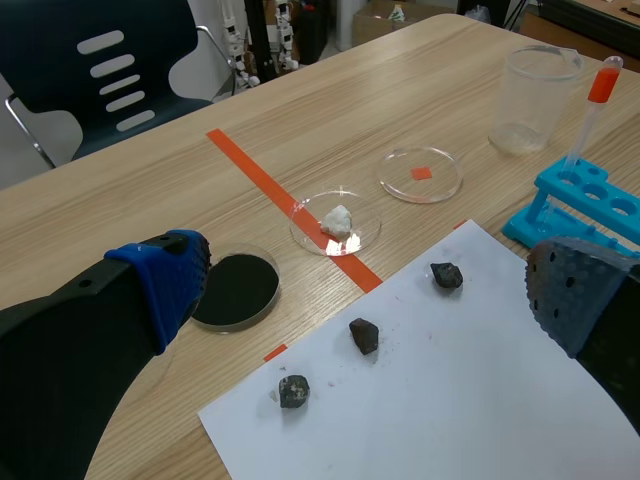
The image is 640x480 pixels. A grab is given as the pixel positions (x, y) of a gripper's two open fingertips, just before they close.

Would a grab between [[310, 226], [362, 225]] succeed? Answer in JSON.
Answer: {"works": true}

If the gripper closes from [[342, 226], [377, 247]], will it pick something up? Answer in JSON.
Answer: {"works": false, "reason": "finger_hits_object"}

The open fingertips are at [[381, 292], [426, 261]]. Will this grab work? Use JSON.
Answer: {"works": false, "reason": "slips"}

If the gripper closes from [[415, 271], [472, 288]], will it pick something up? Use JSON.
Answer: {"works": true}

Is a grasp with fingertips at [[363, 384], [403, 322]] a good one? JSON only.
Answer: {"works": false, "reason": "slips"}

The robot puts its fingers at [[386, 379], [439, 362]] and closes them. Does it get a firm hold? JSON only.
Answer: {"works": false, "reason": "misses"}

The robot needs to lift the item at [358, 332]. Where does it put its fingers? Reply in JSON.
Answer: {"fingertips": [[340, 347], [389, 328]]}

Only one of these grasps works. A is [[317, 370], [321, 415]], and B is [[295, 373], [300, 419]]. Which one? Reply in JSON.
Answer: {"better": "B", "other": "slips"}

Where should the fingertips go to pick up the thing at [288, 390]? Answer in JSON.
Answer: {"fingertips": [[264, 406], [323, 385]]}

